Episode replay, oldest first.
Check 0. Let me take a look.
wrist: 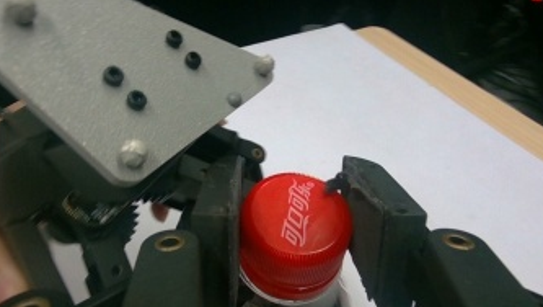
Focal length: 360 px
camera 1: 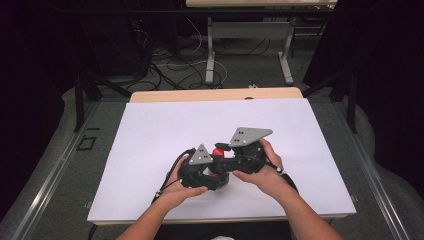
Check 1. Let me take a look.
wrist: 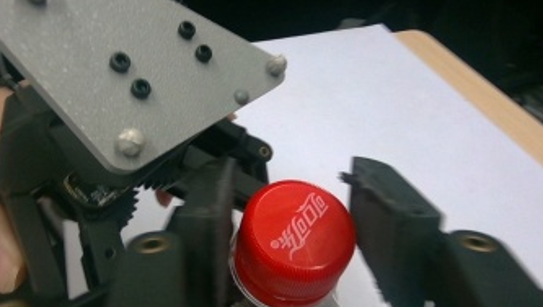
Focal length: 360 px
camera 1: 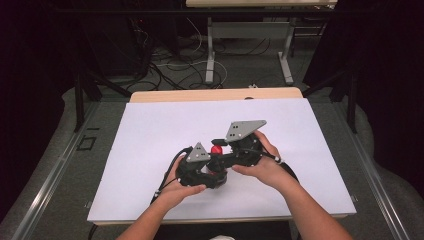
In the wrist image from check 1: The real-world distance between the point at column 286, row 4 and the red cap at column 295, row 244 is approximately 120.3 centimetres.
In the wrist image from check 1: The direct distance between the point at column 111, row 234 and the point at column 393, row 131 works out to 36.0 centimetres.
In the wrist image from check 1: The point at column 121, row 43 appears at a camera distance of 8.3 centimetres.
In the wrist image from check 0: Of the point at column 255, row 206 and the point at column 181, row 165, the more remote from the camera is the point at column 181, row 165.
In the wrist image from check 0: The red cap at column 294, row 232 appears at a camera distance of 10.1 centimetres.
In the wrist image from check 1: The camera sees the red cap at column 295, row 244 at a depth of 8.2 centimetres.
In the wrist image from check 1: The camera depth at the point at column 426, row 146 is 40.3 centimetres.
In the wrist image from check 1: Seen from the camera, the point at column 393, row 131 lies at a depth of 41.4 centimetres.
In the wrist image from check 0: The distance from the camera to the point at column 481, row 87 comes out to 161.9 centimetres.
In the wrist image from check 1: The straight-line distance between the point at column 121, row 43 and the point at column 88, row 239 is 6.4 centimetres.
